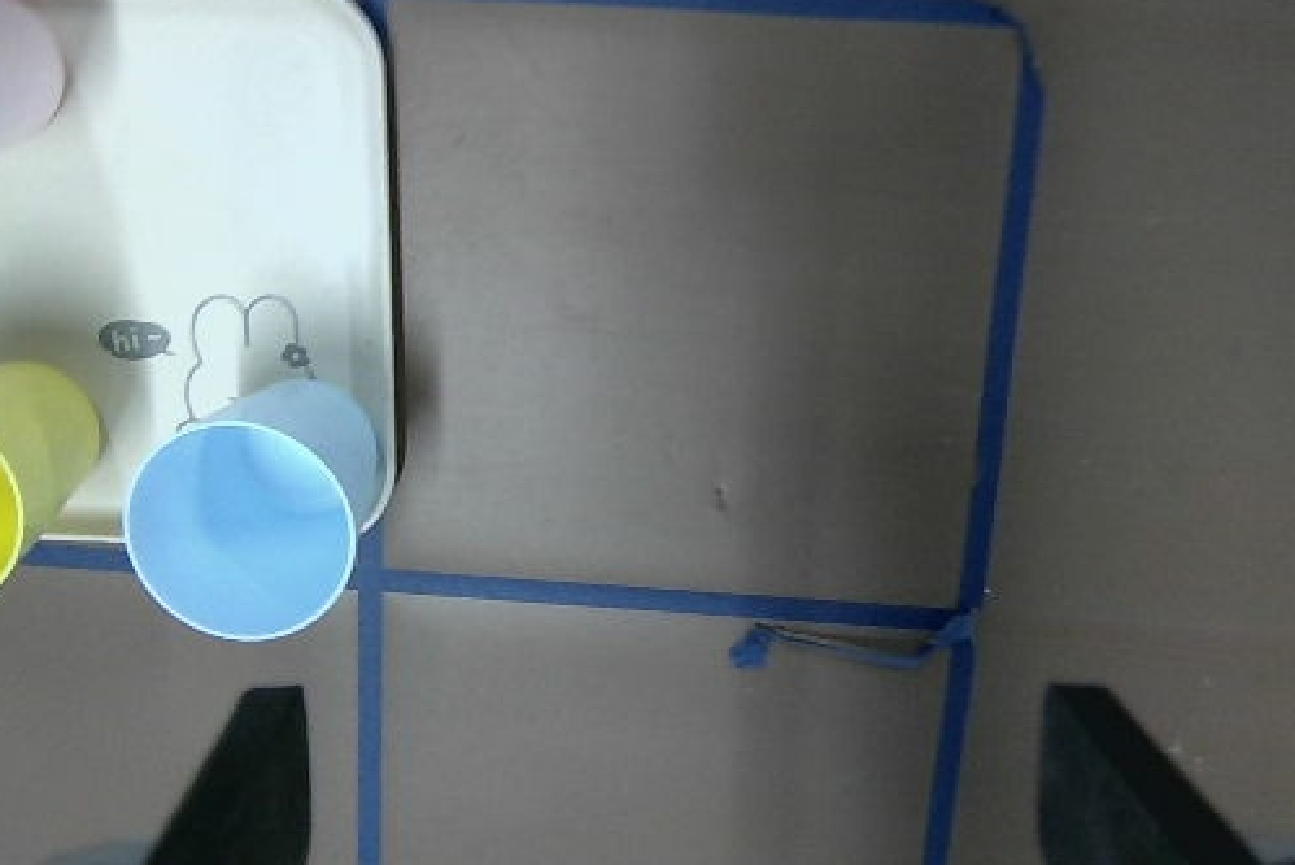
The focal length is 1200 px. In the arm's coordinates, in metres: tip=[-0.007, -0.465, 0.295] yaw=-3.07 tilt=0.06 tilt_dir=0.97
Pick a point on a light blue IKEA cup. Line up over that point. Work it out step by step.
Light blue IKEA cup: at (237, 507)
Going straight down, the gripper lands at: (662, 299)
Error right in the picture ≈ -0.162 m
Error up in the picture ≈ -0.075 m
Picture right, in the arm's axes = (cos(yaw), sin(yaw)) = (cos(-3.07), sin(-3.07)) = (-0.997, -0.072)
Picture up, in the arm's axes = (-sin(yaw), cos(yaw)) = (0.072, -0.997)
Move = error right · picture right + error up · picture up = -0.162 · (-0.997, -0.072) + (-0.075) · (0.072, -0.997) = (0.156, 0.086) m
Target = tip + move = (-0.007, -0.465) + (0.156, 0.086) = (0.149, -0.379) m
Distance to move = √(0.156² + 0.086²) = 0.178 m
Lined up before the move (within 0.02 m)? 0.178 ≥ 0.02, so no
